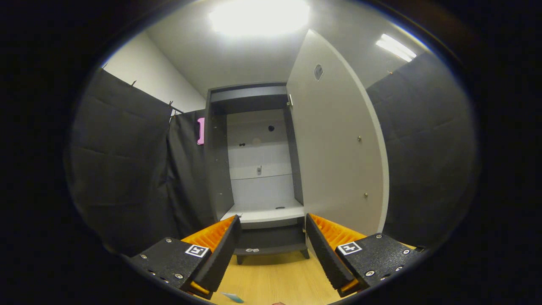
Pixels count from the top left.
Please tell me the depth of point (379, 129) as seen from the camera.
144 mm
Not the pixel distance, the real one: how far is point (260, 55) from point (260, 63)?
223 mm
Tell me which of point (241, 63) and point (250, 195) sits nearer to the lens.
point (250, 195)
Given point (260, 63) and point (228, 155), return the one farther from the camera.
point (260, 63)
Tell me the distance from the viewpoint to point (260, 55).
1576 mm
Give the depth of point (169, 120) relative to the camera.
1108 mm
